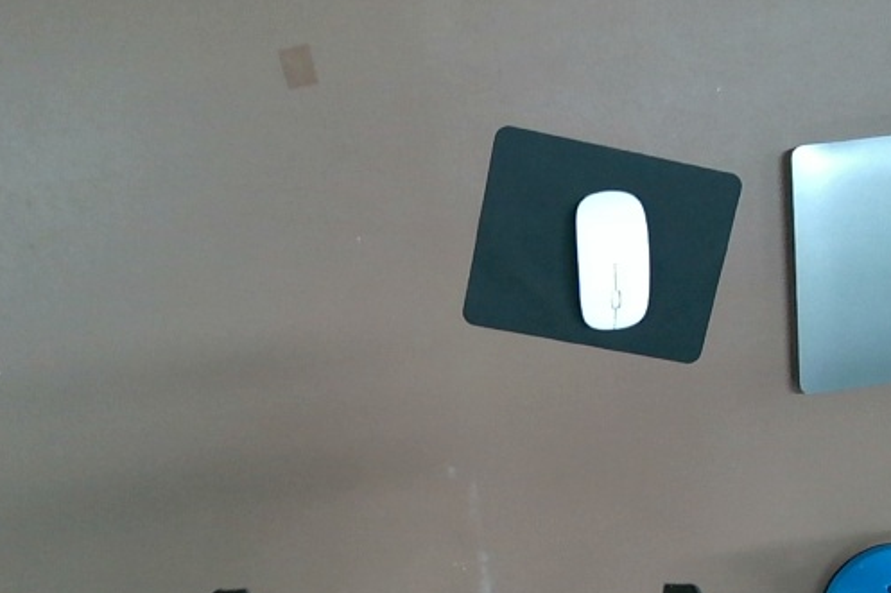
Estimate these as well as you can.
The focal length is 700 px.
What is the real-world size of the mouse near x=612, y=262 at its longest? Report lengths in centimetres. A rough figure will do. Measured along its longest side, the mouse near x=612, y=262 is about 11 cm.
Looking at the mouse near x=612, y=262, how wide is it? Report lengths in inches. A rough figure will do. For the mouse near x=612, y=262, the width is 2 in.
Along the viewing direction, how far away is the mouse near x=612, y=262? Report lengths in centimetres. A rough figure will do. The range from the camera to the mouse near x=612, y=262 is 57 cm.
